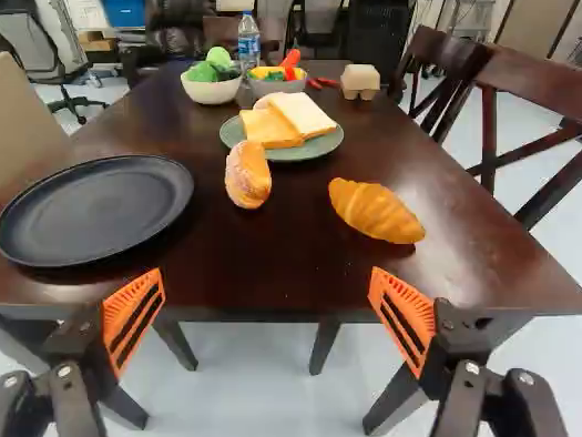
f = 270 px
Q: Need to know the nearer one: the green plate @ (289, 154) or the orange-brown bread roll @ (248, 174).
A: The orange-brown bread roll
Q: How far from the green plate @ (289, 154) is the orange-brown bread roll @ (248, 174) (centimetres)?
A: 17.5 cm
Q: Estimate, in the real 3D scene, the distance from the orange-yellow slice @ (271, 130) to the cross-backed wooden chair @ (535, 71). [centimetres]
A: 56.4 cm
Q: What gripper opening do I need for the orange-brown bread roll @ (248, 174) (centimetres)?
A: 6.5 cm
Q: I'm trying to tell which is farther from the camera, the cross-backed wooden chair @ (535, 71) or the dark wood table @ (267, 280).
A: The cross-backed wooden chair
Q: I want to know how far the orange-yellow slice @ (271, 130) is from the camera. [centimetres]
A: 52.5 cm
